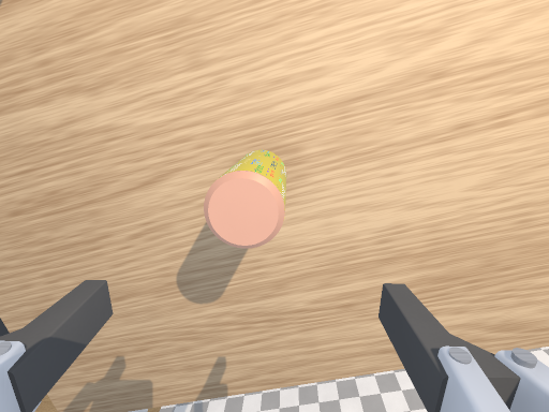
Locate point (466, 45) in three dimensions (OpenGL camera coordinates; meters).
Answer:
(0.178, 0.149, -0.266)

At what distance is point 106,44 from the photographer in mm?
281

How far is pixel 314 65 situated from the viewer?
277mm

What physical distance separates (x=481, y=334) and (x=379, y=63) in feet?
1.126

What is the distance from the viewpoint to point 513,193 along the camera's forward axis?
0.304 meters

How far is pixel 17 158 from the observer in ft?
1.045

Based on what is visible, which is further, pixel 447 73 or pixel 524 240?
pixel 524 240

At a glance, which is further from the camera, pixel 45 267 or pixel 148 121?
pixel 45 267

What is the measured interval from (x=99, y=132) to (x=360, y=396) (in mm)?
649

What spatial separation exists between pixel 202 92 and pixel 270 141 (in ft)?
0.275

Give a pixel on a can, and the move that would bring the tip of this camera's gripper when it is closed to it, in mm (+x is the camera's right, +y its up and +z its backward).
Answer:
(248, 201), offset (-6, 37, -77)

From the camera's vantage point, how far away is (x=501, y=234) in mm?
317

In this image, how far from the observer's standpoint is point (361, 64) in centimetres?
27.5

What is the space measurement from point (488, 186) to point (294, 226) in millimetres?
209

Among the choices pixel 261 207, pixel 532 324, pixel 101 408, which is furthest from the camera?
pixel 101 408

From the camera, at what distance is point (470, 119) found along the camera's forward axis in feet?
0.934

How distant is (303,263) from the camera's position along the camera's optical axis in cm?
33.9

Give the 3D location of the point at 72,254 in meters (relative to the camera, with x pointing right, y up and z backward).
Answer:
(-0.247, -0.060, -0.351)
